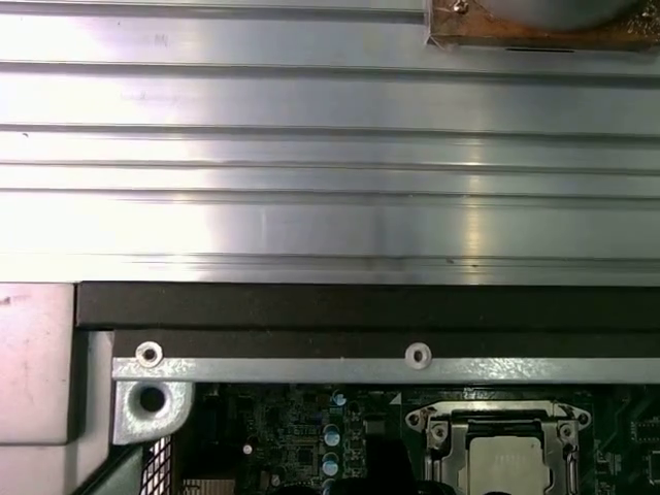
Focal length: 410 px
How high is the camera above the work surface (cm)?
~25.9 cm.
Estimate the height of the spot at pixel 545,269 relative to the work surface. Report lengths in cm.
~0.0 cm.
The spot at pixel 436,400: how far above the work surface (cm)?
~4.0 cm.
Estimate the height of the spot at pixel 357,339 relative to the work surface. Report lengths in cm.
~18.3 cm.
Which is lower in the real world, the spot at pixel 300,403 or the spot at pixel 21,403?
The spot at pixel 300,403.
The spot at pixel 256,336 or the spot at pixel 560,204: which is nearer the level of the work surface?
The spot at pixel 560,204.
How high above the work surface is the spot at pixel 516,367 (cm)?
~18.7 cm.
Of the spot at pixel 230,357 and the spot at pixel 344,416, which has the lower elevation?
The spot at pixel 344,416.
